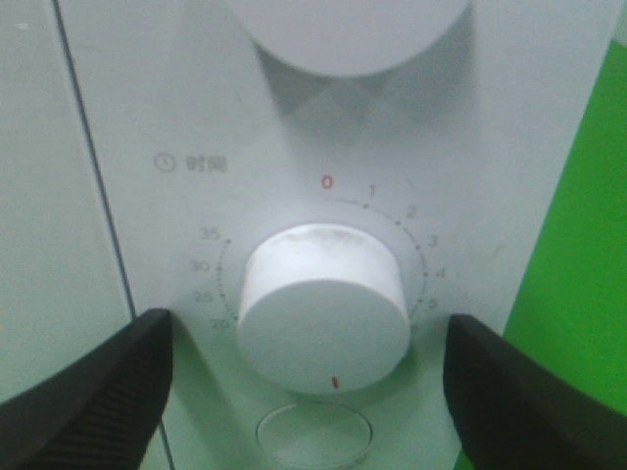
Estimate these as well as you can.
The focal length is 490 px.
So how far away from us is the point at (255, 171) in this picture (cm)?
Its depth is about 9.6 cm.
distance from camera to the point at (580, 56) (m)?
Approximately 0.086 m.
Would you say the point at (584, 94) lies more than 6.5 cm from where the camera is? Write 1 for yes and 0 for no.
1
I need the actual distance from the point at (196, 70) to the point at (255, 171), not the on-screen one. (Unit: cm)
About 2.2 cm apart.
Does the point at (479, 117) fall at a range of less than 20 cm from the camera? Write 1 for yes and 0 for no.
1
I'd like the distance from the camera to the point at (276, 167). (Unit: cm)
Somewhere near 9.6 cm.
